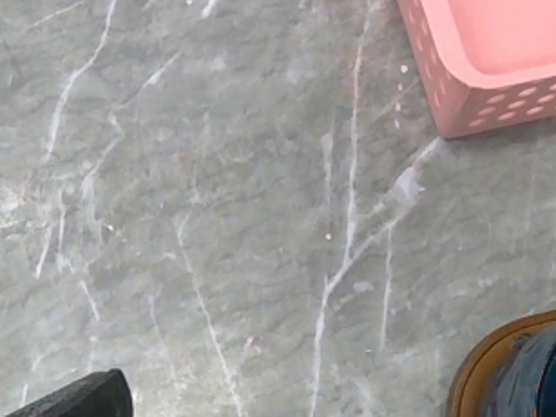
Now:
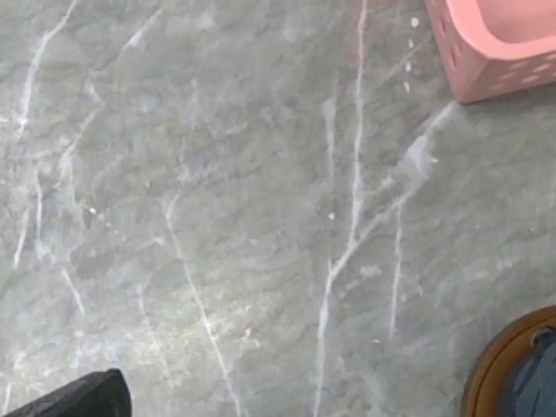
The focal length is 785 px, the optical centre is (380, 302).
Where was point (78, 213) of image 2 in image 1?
[97, 229]
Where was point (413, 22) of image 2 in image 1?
[402, 69]
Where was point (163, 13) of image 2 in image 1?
[181, 56]
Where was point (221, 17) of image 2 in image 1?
[232, 60]
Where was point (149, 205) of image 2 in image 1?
[162, 224]
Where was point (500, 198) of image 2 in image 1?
[481, 223]
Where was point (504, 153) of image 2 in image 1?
[484, 183]
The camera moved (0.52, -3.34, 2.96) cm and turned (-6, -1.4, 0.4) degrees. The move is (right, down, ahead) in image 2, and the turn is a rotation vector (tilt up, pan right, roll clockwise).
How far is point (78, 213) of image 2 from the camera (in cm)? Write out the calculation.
Match in image 1: (97, 229)
Lens distortion: small
Without the rotation = (97, 229) rotated by (6, 1.4, -0.4) degrees = (114, 148)
Shift in y = 148 − 213 = -65 px
Pixels from centre = 148 − 302 = -154 px
Depth = (focal length × move down − pixels from centre × move ahead) / shift = (785 × (-3.34) − (-154) × 2.96) / (-65) = (-2621.9 − (-455.84)) / (-65) = -2166.06 / (-65) = 33.3 cm
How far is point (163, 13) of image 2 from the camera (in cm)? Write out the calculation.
Match in image 1: (181, 56)
Lens distortion: small
Without the rotation = (181, 56) rotated by (6, 1.4, -0.4) degrees = (192, -34)
Shift in y = -34 − 13 = -47 px
Pixels from centre = -34 − 302 = -336 px
Depth = (focal length × move down − pixels from centre × move ahead) / shift = (785 × (-3.34) − (-336) × 2.96) / (-47) = (-2621.9 − (-994.56)) / (-47) = -1627.34 / (-47) = 34.6 cm
